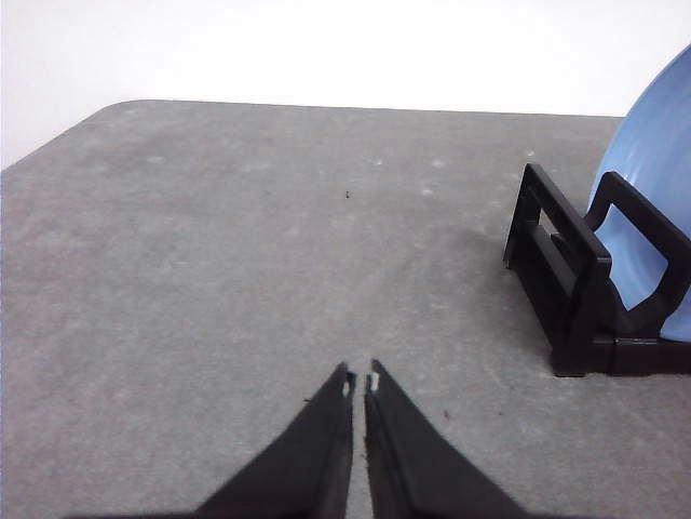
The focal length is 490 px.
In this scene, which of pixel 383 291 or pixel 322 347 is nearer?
pixel 322 347

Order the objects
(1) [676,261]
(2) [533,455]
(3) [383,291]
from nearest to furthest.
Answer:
(2) [533,455] < (1) [676,261] < (3) [383,291]

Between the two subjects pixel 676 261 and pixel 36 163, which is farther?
pixel 36 163

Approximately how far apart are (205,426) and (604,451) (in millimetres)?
196

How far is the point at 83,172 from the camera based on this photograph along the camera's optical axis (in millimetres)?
498

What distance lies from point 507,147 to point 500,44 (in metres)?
0.164

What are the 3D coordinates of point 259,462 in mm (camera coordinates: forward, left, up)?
(79, 16, -33)

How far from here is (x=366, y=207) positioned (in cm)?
45.0

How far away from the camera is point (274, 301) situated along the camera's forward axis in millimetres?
332

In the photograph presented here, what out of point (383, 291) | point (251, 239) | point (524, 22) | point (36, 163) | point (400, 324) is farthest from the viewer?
point (524, 22)

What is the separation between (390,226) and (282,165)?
0.166 m

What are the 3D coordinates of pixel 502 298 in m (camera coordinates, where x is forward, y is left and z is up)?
(0.339, -0.099, -0.028)

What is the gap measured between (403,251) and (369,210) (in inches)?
2.85

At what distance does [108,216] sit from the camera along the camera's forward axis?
0.424 m

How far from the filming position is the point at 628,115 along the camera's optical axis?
0.356 meters

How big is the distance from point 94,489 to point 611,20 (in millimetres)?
722

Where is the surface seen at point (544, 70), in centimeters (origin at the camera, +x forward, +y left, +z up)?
(66.2, -24.9, 25.2)

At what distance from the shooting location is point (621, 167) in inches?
14.07

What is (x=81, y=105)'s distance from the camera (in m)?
0.712

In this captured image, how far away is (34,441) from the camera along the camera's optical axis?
23.7cm

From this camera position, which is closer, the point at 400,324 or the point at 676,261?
the point at 676,261

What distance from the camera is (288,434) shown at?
0.289ft

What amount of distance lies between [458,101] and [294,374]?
0.531 m
